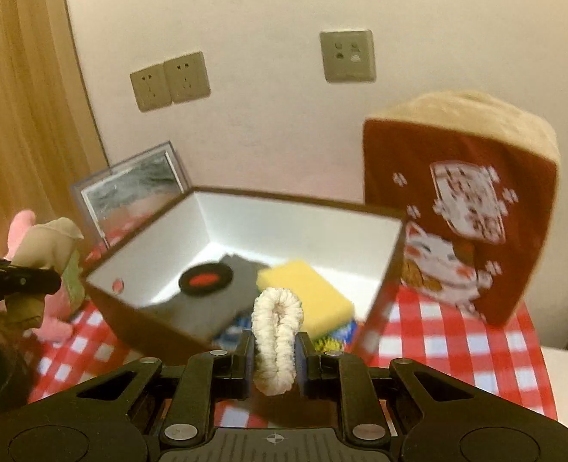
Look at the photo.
Prompt: Depth estimate for the spot at pixel (438,260), please. (in m) Format: JSON
Response: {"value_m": 0.360}

Prompt: What distance is the spot at pixel (187,24) from the camera at? (in m) Format: JSON
Response: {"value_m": 0.490}

Prompt: Please report the distance between the lens and the spot at pixel (281,107). (in m) Format: JSON
Response: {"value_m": 0.552}

Prompt: Which is more close to camera, the spot at pixel (88,208) or the spot at pixel (168,373)? Format: JSON
Response: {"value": "spot at pixel (168,373)"}

Prompt: The spot at pixel (341,86): how much farther than the spot at pixel (247,410)? (in m) Format: JSON
Response: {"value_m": 0.208}

Prompt: What's the 3D distance the spot at pixel (88,208) to the spot at pixel (187,24)? (in m) Format: JSON
Response: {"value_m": 0.391}

